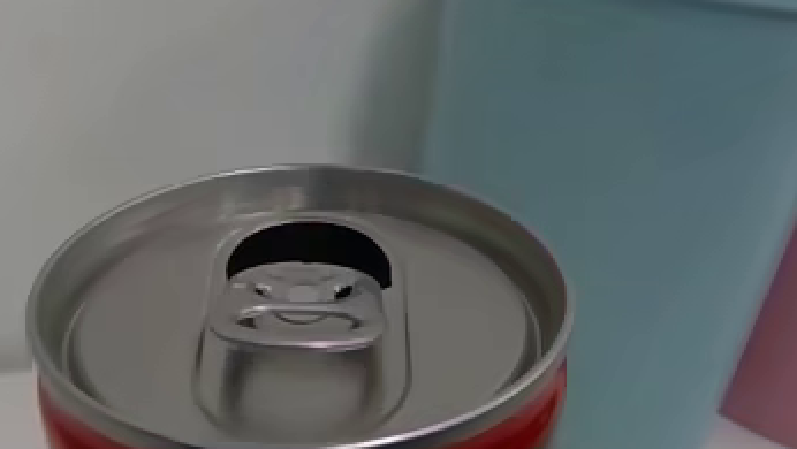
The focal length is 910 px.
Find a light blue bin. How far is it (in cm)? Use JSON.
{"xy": [671, 130], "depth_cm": 30.0}
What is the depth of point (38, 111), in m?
0.38
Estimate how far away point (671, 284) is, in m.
0.33
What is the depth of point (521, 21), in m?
0.31
